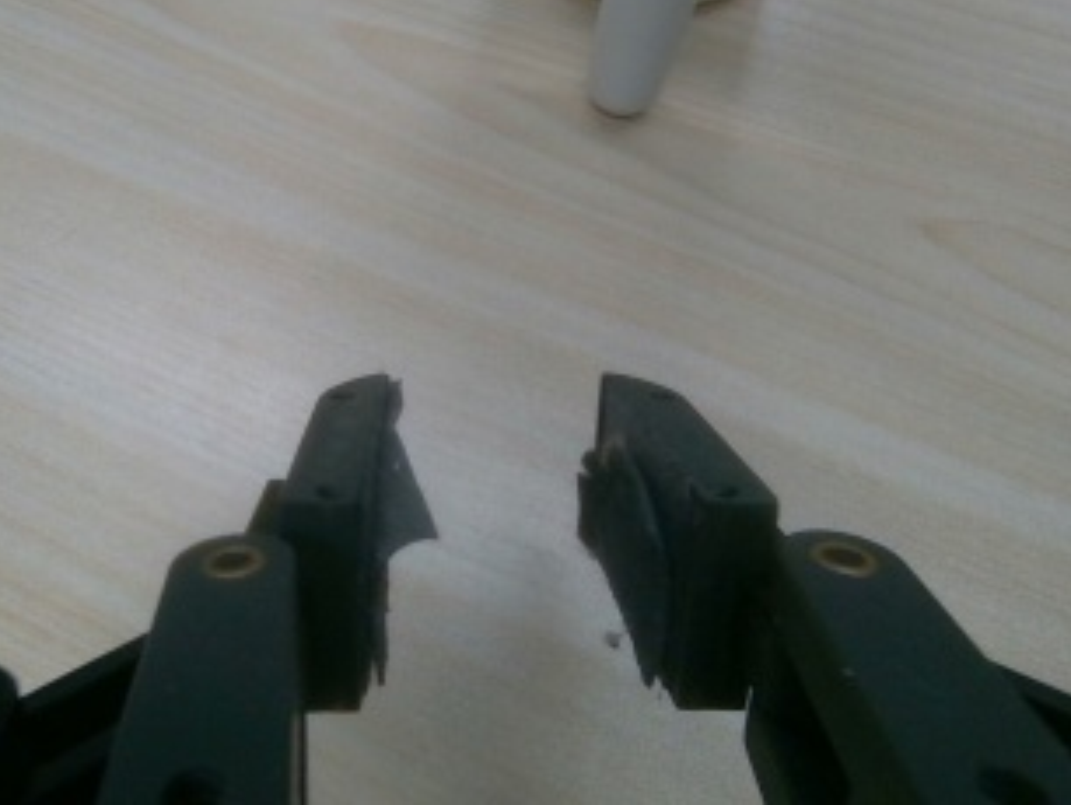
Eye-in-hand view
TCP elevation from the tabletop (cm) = 3.7
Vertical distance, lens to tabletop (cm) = 14.2
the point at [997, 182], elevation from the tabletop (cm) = 0.0
